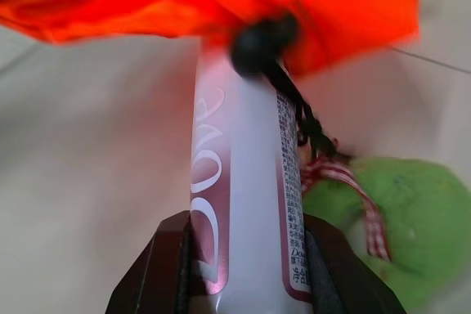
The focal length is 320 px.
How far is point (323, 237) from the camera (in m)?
0.077
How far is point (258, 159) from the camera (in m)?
0.084
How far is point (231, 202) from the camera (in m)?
0.079
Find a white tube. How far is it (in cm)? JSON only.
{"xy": [244, 237], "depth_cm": 7.4}
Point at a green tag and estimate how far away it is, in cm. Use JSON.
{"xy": [414, 220], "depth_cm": 11.6}
